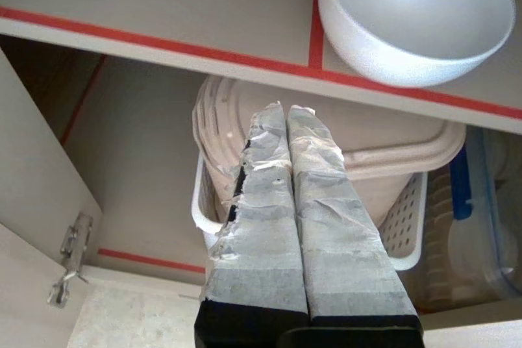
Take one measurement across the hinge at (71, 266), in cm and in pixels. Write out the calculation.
Physical size ~ 11.5 cm
Opposite edges: (61, 307), (85, 215)
Size in the image = sqrt((85 - 61)**2 + (307 - 215)**2) = 95 px
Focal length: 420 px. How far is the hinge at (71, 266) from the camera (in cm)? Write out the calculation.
Distance = focal length * physical size / size in the image = 420 * 11.5 / 95 = 50.8 cm
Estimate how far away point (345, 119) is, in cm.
38.1
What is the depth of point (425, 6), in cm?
28.3
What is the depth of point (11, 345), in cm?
42.1
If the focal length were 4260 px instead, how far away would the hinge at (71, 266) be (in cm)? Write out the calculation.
Distance = focal length * physical size / size in the image = 4260 * 11.5 / 95 = 515.7 cm
